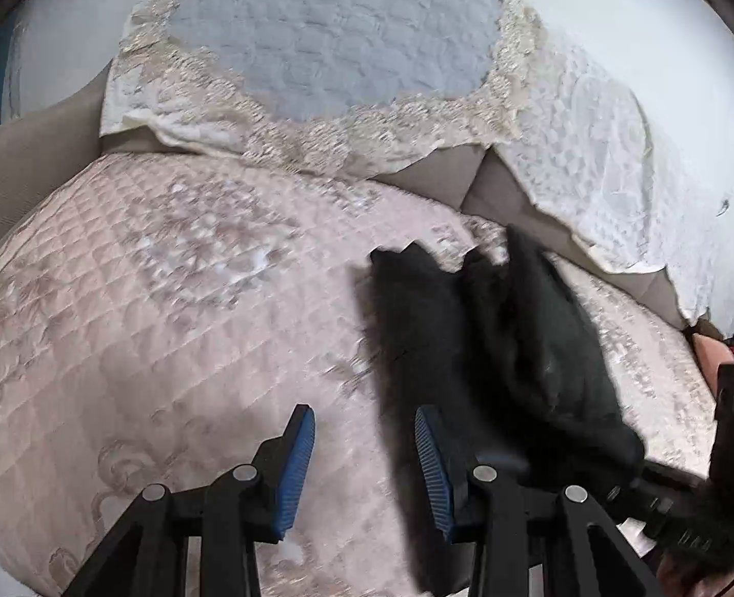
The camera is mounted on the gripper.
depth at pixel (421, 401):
17 centimeters
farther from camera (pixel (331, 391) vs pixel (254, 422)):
pixel (331, 391)
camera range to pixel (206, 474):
12 centimeters
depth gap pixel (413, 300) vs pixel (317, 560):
11 centimeters
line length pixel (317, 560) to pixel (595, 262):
77 centimeters
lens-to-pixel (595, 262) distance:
59 centimeters
